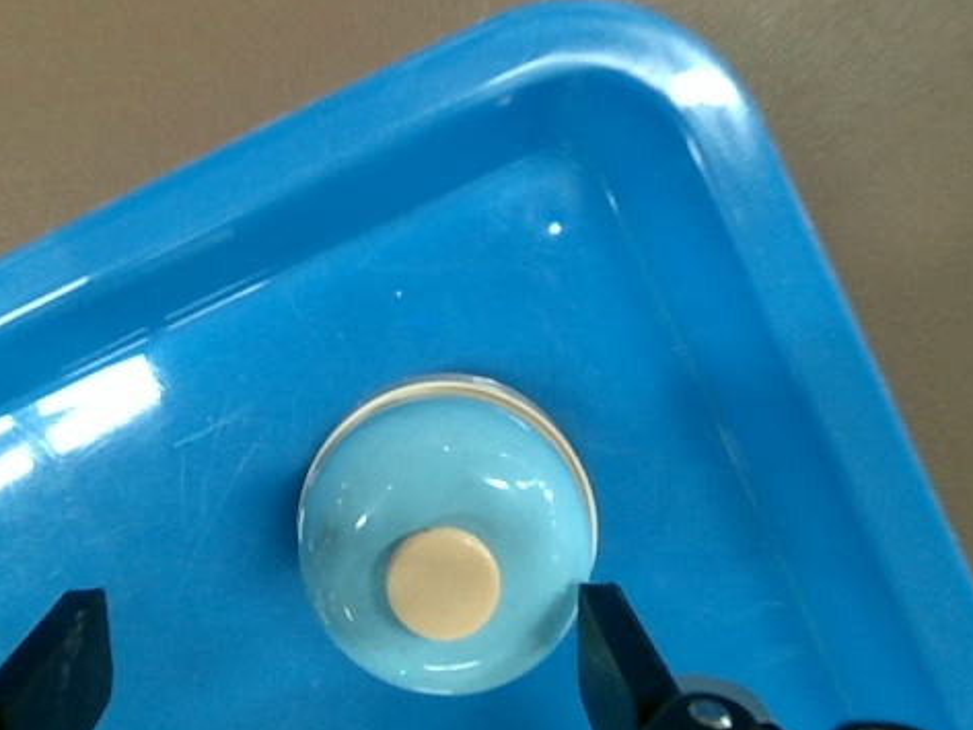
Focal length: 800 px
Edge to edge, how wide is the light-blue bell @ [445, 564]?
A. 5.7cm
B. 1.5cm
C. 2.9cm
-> A. 5.7cm
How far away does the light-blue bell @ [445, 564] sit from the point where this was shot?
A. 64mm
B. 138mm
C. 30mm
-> B. 138mm
